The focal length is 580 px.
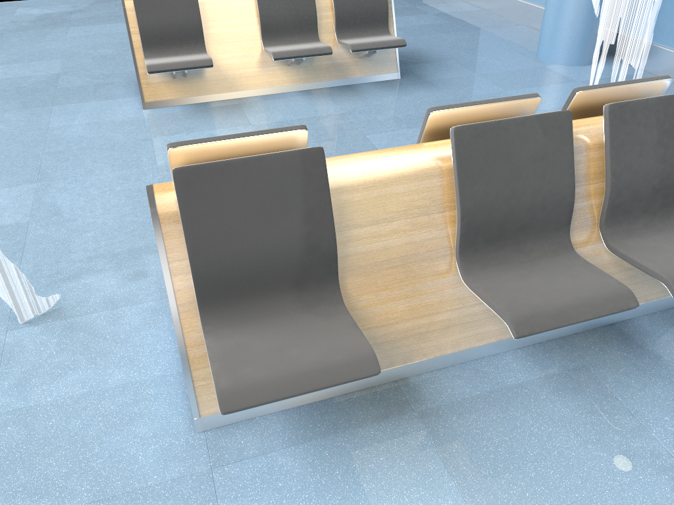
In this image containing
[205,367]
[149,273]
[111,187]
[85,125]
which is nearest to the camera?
[205,367]

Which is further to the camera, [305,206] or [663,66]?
[663,66]

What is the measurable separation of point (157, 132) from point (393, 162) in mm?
2801

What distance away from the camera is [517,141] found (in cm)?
212

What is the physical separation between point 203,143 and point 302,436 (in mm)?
1069

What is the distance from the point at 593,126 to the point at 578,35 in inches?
145

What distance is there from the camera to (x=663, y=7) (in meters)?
5.15

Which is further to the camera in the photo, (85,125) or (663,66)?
(663,66)

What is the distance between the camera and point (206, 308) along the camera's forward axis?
1940mm

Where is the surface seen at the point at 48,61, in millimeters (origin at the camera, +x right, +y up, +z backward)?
(-2944, 1950, -5954)

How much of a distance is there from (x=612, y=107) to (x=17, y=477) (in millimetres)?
2480

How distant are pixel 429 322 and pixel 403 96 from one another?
3141mm

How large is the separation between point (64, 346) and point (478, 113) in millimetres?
1938

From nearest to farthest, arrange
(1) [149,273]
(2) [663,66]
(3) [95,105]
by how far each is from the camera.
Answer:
(1) [149,273] → (3) [95,105] → (2) [663,66]

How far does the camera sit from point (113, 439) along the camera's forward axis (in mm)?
2044

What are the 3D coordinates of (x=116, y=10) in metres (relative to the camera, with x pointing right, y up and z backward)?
(-3.02, 3.31, -7.98)

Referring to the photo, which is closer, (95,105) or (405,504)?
(405,504)

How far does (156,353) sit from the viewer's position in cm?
240

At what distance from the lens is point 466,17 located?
734 cm

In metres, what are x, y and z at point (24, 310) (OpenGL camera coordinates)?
(-1.36, -0.25, -2.55)

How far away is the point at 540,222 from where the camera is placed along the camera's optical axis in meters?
2.24

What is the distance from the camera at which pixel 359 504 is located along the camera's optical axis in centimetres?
183

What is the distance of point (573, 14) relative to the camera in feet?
17.6
